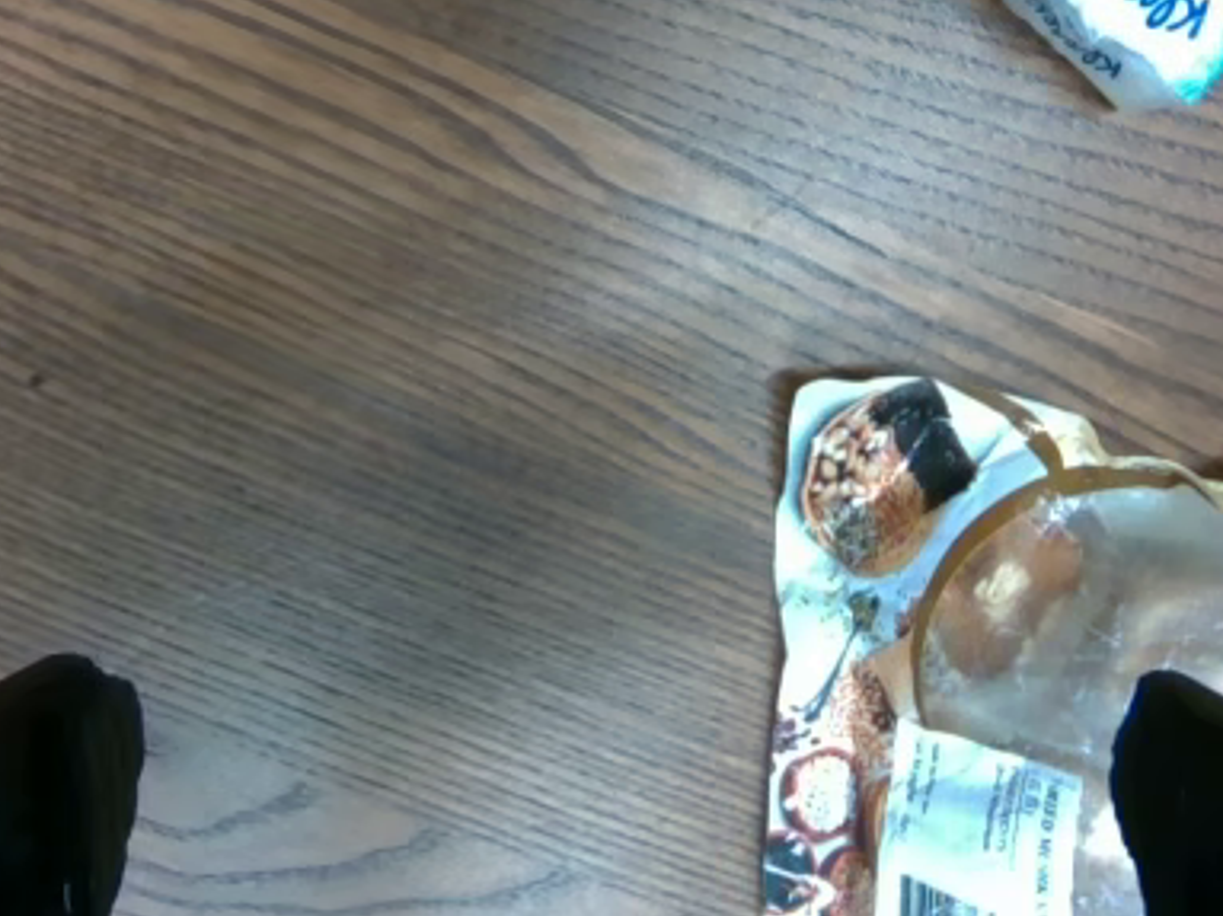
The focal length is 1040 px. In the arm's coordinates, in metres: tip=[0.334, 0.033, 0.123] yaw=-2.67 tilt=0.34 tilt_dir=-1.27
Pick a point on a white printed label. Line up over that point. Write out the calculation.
White printed label: at (985, 809)
Where the gripper would land: (574, 434)
Error right in the picture: about 0.087 m
Error up in the picture: about -0.077 m
Picture right, in the arm's axes = (cos(yaw), sin(yaw)) = (cos(-2.67), sin(-2.67)) = (-0.891, -0.454)
Picture up, in the arm's axes = (-sin(yaw), cos(yaw)) = (0.454, -0.891)
Move = error right * picture right + error up * picture up = 0.087 * (-0.891, -0.454) + (-0.077) * (0.454, -0.891) = (-0.112, 0.029) m
Goal = tip + move = (0.334, 0.033) + (-0.112, 0.029) = (0.222, 0.062) m
Distance to move = sqrt((-0.112)^2 + 0.029^2) = 0.116 m
Lined up before moving (within 0.02 m)? 0.116 >= 0.02, so no
